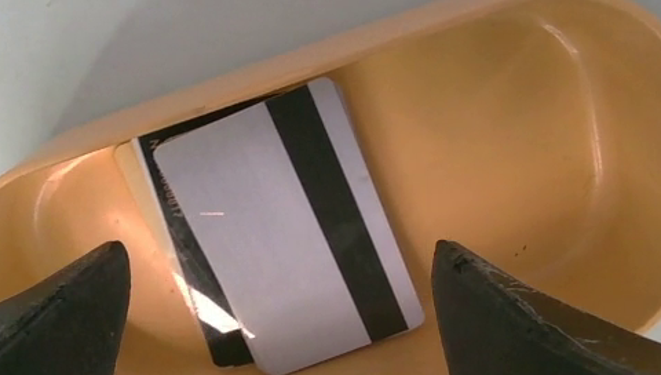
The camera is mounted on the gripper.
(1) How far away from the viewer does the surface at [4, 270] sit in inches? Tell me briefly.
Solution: The depth is 6 inches.
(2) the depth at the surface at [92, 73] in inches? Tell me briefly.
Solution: About 7 inches.
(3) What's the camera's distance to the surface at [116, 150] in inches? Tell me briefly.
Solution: It's about 7 inches away.
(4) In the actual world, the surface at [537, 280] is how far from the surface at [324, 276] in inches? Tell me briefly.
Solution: That's roughly 3 inches.
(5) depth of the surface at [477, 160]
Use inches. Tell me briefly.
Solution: About 7 inches from the camera.
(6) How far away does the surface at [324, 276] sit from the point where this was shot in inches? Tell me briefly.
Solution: Depth: 7 inches.
